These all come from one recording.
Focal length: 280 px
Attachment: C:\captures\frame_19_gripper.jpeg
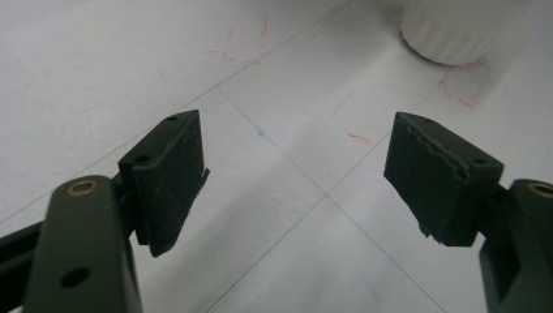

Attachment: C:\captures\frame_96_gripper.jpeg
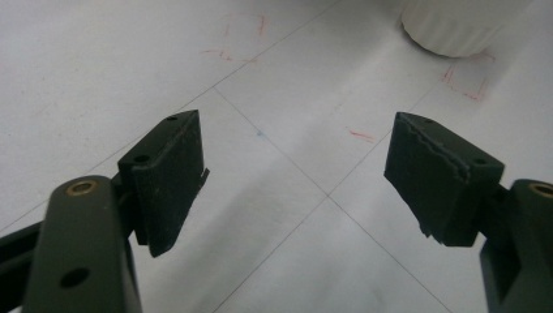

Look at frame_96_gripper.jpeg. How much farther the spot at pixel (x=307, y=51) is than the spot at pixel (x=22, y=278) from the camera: 4.9 inches.
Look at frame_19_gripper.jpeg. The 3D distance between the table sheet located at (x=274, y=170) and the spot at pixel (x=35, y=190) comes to 4.5 inches.
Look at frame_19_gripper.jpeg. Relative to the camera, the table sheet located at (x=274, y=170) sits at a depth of 5.9 inches.
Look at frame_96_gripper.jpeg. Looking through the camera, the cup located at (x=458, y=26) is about 6.4 inches away.
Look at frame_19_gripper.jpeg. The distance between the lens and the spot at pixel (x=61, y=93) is 6.2 inches.
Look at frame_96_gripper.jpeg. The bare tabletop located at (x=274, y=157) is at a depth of 6.0 inches.
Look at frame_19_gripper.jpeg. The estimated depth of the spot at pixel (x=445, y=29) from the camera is 6.6 inches.
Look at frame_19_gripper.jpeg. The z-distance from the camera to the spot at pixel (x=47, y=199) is 5.2 inches.
